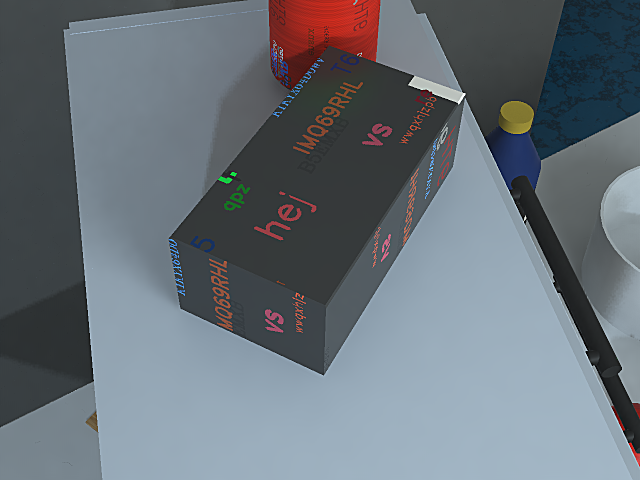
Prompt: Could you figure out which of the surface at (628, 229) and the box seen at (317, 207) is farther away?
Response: The surface at (628, 229)

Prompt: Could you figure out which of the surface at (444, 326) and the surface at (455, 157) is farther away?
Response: The surface at (455, 157)

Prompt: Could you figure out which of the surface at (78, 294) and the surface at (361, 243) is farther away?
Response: The surface at (78, 294)

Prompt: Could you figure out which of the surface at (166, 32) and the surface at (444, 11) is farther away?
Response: The surface at (444, 11)

